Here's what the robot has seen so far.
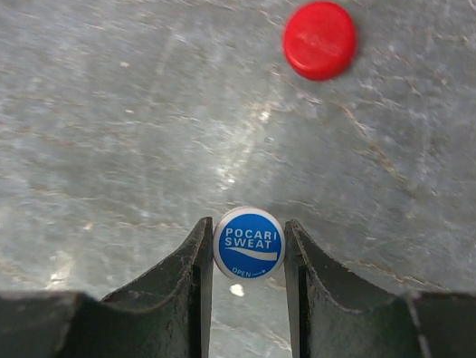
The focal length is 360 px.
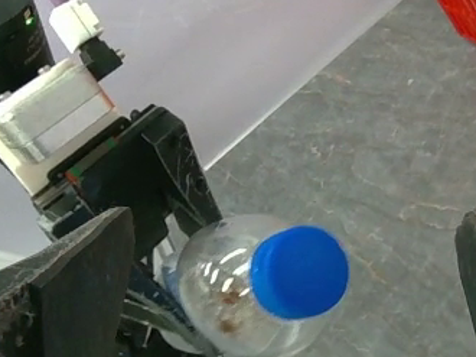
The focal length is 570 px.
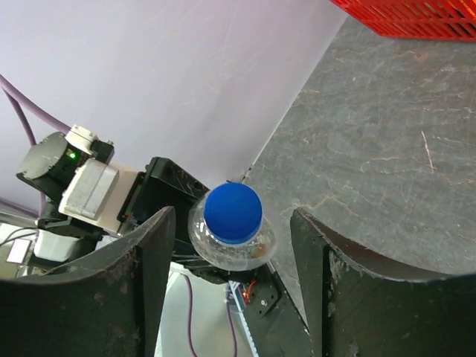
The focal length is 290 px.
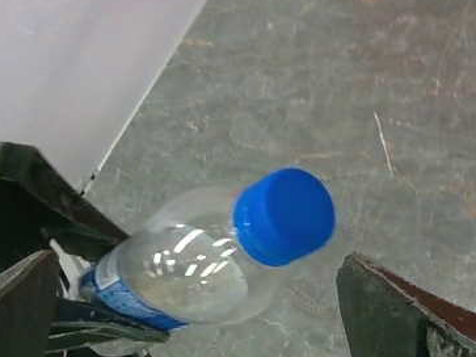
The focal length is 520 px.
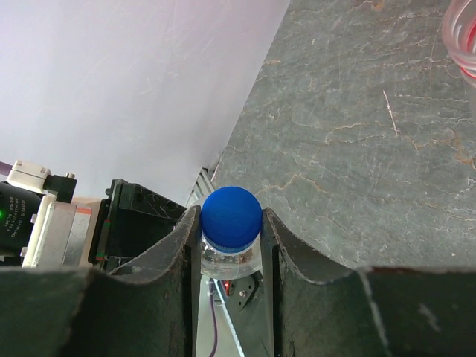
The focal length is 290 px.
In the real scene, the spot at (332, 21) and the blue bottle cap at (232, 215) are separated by forty-six centimetres, point to point.
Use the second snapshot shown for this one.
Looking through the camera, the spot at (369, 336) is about fifty-three centimetres away.
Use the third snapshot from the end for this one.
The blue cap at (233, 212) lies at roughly fourteen centimetres from the camera.
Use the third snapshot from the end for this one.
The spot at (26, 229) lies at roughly seventy-three centimetres from the camera.
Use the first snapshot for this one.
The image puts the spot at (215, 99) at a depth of eighteen centimetres.
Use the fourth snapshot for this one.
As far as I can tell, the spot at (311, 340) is forty-three centimetres from the camera.
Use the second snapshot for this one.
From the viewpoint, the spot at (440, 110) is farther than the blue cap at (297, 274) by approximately forty-five centimetres.
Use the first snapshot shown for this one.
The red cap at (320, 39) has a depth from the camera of fifteen centimetres.
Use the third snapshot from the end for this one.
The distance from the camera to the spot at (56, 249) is forty-eight centimetres.
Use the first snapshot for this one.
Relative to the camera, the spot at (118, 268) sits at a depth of twenty-one centimetres.
